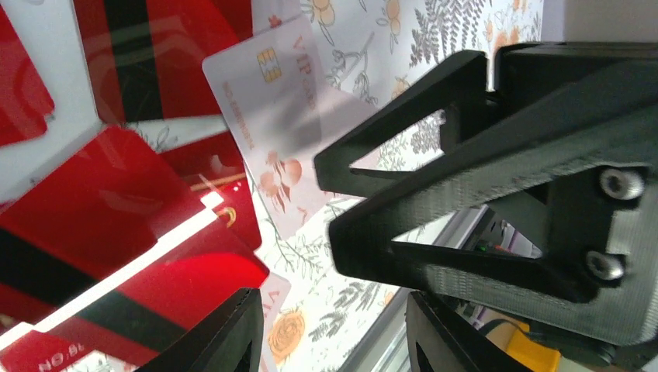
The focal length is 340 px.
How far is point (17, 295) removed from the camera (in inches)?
3.46

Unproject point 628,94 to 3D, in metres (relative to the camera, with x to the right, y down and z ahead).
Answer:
(0.056, -0.017, 0.063)

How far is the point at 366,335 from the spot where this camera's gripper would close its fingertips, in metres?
0.163

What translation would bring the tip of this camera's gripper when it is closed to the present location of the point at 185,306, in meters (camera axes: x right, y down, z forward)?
(-0.056, 0.011, 0.029)

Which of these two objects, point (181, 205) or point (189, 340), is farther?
point (181, 205)

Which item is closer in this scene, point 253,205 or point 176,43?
point 176,43

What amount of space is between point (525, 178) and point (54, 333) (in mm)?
131

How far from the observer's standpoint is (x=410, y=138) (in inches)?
8.95

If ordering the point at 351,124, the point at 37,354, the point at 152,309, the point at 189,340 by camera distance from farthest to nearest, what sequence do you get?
the point at 351,124, the point at 152,309, the point at 37,354, the point at 189,340

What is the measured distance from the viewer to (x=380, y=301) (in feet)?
0.796

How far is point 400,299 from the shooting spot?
0.270m

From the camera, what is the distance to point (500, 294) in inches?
3.42

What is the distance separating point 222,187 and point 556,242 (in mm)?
110

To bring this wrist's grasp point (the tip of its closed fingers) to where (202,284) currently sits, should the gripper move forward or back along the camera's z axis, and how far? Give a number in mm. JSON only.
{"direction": "forward", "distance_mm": 33}

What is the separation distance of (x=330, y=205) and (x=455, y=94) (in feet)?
0.274

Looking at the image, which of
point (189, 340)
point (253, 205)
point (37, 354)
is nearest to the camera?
point (189, 340)

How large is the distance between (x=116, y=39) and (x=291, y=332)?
5.87 inches

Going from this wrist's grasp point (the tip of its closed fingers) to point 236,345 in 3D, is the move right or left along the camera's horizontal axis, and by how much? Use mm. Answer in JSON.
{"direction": "left", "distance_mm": 23}

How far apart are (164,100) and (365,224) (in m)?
0.075

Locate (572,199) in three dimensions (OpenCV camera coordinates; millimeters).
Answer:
(58, 3, 80)

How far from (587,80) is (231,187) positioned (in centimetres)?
11.4

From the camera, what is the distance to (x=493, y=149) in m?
0.073

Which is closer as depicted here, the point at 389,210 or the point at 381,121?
the point at 389,210

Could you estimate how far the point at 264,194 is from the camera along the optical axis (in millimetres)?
144

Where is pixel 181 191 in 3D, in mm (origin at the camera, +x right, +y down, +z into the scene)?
(-51, 2, 116)

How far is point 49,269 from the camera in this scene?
92mm

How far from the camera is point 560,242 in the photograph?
0.283ft
